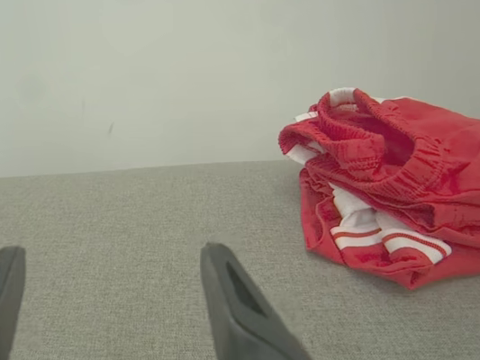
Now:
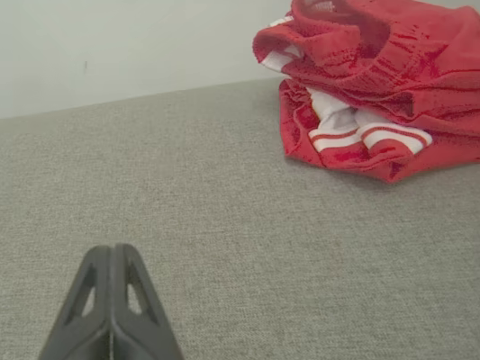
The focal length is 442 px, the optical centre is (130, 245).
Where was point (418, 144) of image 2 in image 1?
[438, 254]
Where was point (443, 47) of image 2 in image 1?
[464, 165]
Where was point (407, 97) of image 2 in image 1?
[428, 208]
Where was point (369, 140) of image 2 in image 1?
[390, 245]
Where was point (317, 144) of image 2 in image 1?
[339, 241]
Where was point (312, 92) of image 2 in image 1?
[334, 187]
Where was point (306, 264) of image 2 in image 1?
out of view
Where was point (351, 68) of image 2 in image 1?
[375, 175]
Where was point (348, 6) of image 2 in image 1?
[371, 112]
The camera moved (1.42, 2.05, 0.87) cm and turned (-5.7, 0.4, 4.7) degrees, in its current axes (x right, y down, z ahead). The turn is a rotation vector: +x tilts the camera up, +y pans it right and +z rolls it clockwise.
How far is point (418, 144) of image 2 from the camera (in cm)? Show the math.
Same point in image 1: (438, 254)
Lens distortion: small
Without the rotation = (438, 254) rotated by (5.7, -0.4, -4.7) degrees = (433, 185)
Disparity in y = 185 - 144 = 41 px
Pixels from centre = 185 - 245 = -60 px
Depth = (focal length × move down - pixels from centre × move ahead) / disparity = (442 × 2.05 - (-60) × 0.87) / 41 = (906.1 - (-52.2)) / 41 = 958.3 / 41 = 23.4 cm
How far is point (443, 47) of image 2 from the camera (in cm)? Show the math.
Same point in image 1: (464, 165)
Lens distortion: too large to triangulate
Depth ≈ 22.5 cm
